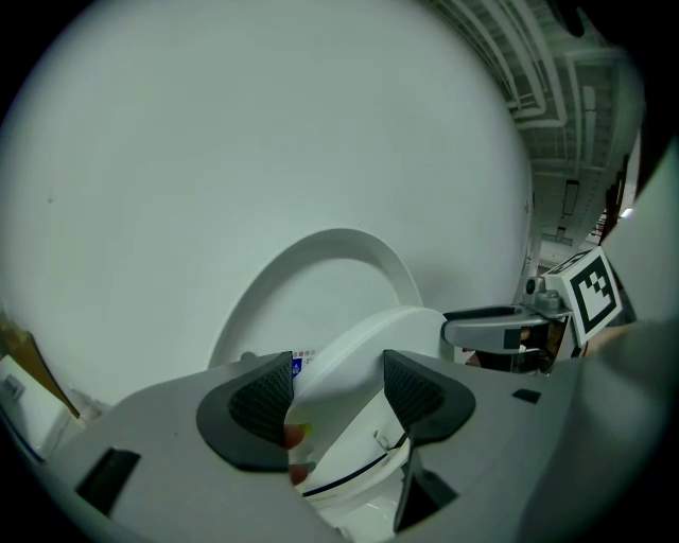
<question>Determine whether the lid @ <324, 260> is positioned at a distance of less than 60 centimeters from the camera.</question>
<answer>Yes</answer>
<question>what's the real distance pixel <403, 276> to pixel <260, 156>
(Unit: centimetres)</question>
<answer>30.8 centimeters</answer>
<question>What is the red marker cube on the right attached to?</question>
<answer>The marker cube is black and white, not red, and it is attached to the gripper on the right.</answer>
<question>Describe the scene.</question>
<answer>A fisheye view shows a gripper with dark pads around a curved white piece, in front of a rounded white panel and a plain pale wall. Another gripper carrying a black-and-white marker reaches in from the right. Pipes run along a ceiling in the upper right.</answer>
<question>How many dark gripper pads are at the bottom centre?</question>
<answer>Two</answer>
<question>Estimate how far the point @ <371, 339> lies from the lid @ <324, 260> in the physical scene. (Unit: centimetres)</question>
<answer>15.2 centimeters</answer>
